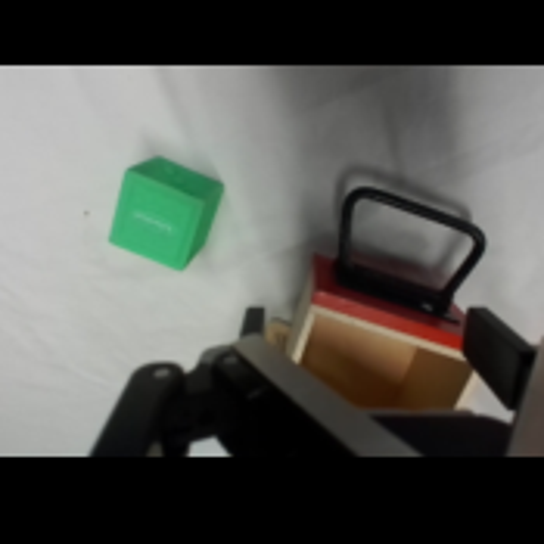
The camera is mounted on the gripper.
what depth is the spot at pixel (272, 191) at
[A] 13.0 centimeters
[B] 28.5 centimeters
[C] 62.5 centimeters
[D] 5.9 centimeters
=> [B] 28.5 centimeters
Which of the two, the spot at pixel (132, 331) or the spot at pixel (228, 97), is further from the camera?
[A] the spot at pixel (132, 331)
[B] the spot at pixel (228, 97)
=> [A] the spot at pixel (132, 331)
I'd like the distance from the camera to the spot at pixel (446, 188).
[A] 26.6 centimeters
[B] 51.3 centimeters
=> [A] 26.6 centimeters
